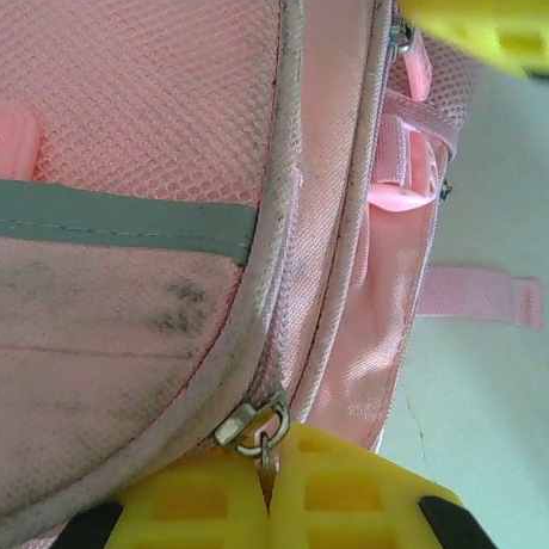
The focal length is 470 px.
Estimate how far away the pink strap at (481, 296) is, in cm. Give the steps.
Real size ≈ 2.6 cm
Edge pixels: (479, 317), (484, 269)
Size in pixels = √((484 - 479)² + (317 - 269)²) = 48 px
Depth = focal length · real size / size in pixels = 470 · 2.6 / 48 = 25.5 cm
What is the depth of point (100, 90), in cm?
9.9
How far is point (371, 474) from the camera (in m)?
0.070
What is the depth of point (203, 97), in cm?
9.6
